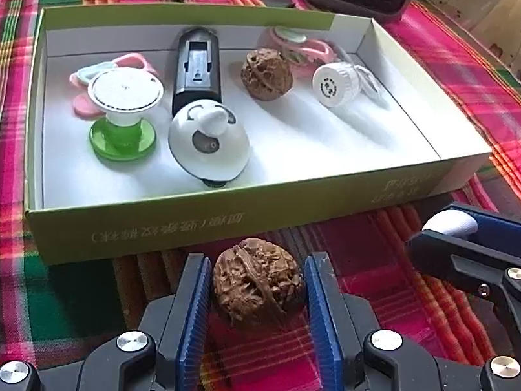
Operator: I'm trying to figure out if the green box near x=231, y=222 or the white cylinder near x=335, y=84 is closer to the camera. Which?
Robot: the green box
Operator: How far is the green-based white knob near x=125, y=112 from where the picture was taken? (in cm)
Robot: 15.7 centimetres
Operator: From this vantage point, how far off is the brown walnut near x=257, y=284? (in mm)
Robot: 107 millimetres
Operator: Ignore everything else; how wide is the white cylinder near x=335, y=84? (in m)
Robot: 0.031 metres
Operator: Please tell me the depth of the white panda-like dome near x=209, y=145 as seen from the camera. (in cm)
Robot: 17.6 centimetres
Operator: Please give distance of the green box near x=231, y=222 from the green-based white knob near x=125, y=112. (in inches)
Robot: 2.5 inches
